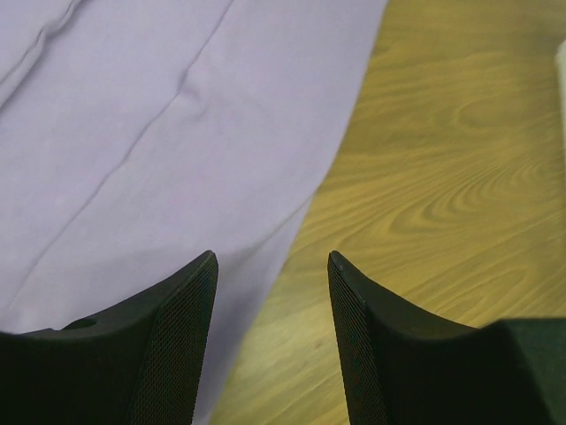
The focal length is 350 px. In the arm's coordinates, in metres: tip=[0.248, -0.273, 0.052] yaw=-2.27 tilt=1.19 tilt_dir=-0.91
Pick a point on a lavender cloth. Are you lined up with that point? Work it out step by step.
Lavender cloth: at (172, 128)
Spot straight below the gripper: (240, 269)
Offset right in the picture ≈ -0.041 m
Offset up in the picture ≈ 0.070 m
Picture right, in the arm's axes = (cos(yaw), sin(yaw)) = (cos(-2.27), sin(-2.27)) = (-0.644, -0.765)
Picture up, in the arm's axes = (-sin(yaw), cos(yaw)) = (0.765, -0.644)
Move = offset right × picture right + offset up × picture up = -0.041 × (-0.644, -0.765) + 0.070 × (0.765, -0.644) = (0.080, -0.014) m
Target = tip + move = (0.248, -0.273) + (0.080, -0.014) = (0.328, -0.287) m
Distance to move = √(0.080² + (-0.014)²) = 0.081 m
Lined up (within 0.02 m)? 0.081 ≥ 0.02, so no
